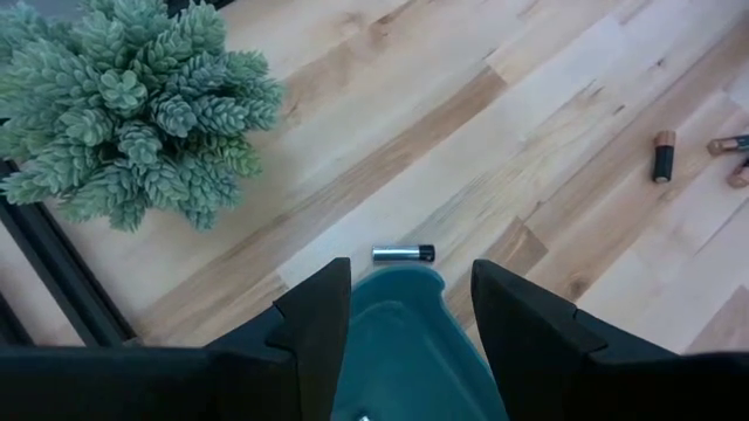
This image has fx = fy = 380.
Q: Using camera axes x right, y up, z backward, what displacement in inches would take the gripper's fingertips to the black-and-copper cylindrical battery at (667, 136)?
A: [10.3, 3.6, -9.5]
